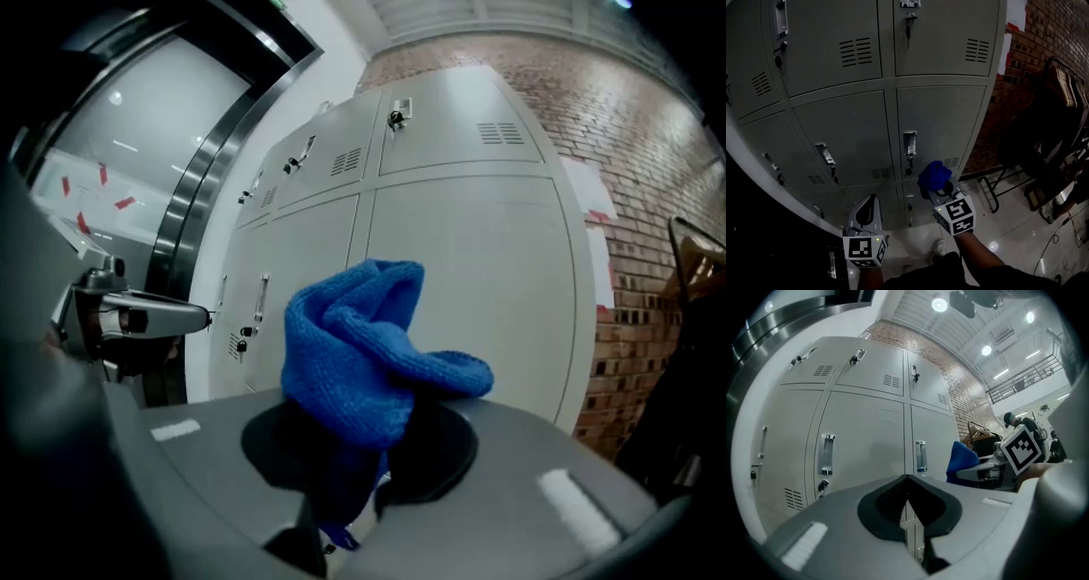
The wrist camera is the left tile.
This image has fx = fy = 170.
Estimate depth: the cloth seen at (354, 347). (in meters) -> Somewhere near 0.068 m.
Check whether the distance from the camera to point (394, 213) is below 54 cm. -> yes
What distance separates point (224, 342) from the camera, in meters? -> The camera is 0.436 m from point (224, 342).
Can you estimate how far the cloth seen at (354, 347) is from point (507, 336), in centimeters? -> The distance is about 16.9 cm.
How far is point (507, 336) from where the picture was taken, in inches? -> Estimated at 5.6 in.
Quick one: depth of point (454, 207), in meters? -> Close to 0.193 m.
